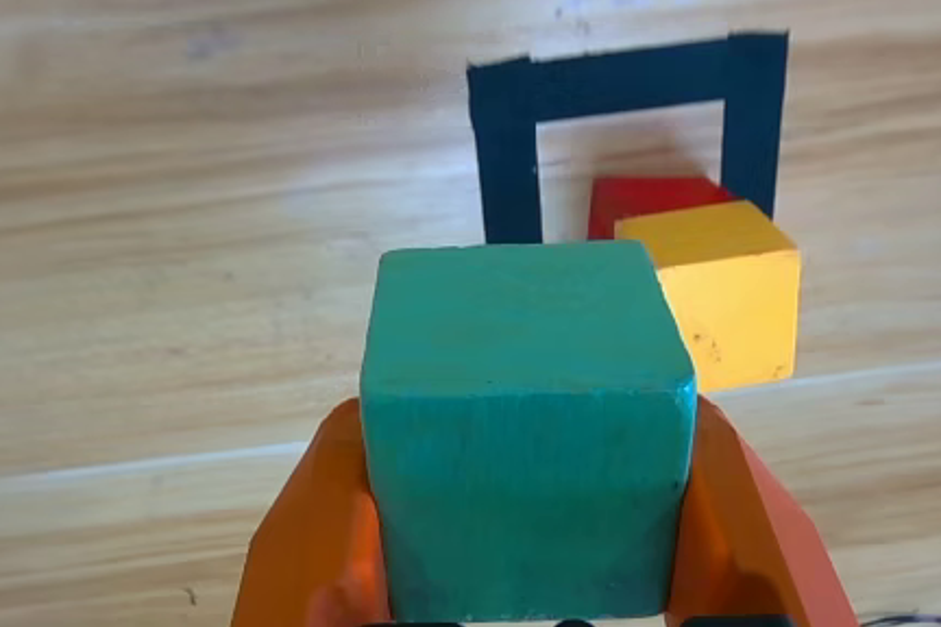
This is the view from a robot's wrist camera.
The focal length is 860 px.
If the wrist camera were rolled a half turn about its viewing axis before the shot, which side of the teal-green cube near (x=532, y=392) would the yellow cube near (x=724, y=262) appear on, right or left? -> Left.
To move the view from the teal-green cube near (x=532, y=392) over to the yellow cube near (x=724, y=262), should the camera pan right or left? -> Right.
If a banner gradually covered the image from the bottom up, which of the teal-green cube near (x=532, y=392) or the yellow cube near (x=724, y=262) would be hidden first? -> The teal-green cube.
